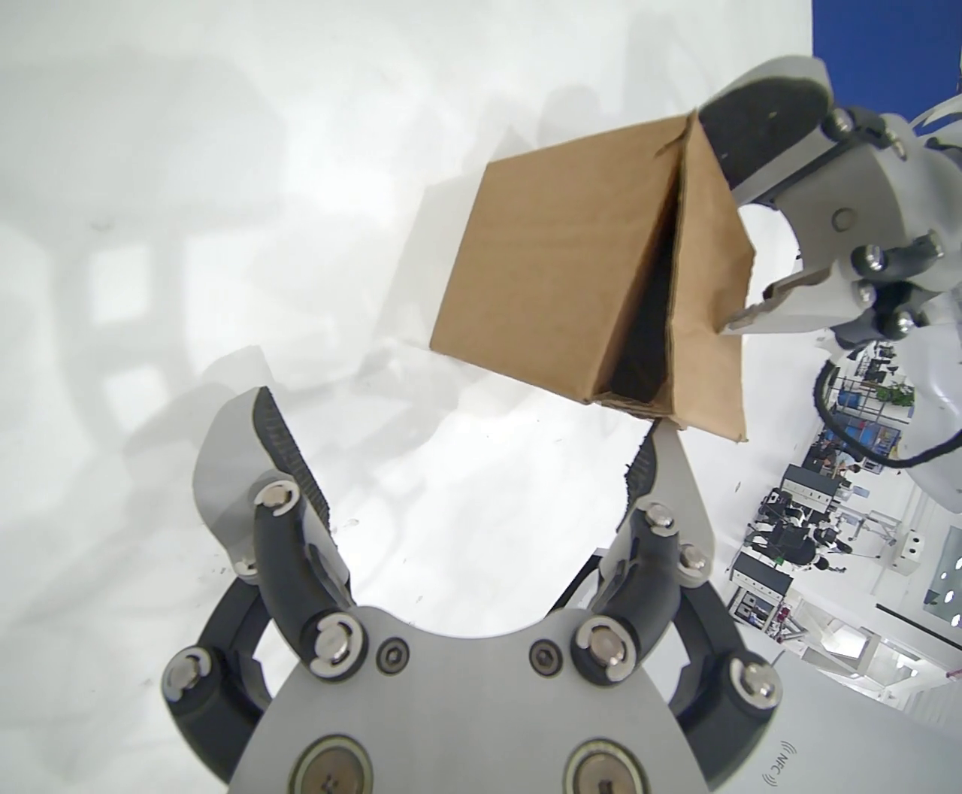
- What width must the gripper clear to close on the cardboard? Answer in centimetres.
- Around 10.8 centimetres
